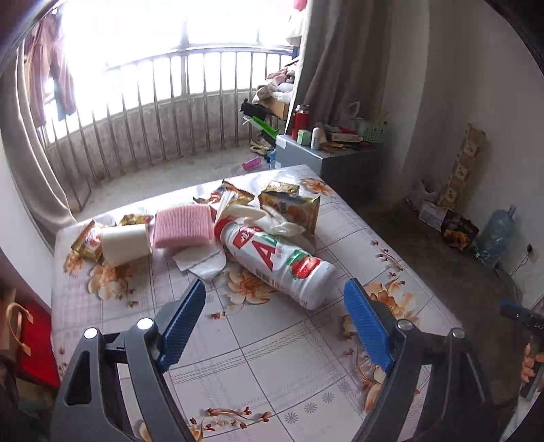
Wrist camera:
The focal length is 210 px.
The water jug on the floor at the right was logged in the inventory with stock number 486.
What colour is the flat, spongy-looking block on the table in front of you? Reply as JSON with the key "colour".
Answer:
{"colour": "pink"}
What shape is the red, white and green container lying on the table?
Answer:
A long cylinder
Assess if the railed balcony @ x=153, y=102 is at a larger distance from the camera than the spot @ x=277, y=262.
Answer:
yes
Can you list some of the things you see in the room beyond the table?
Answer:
Balcony railing, curtains, grey cabinet, water jug
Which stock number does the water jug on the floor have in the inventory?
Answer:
The water jug's stock number is 486.
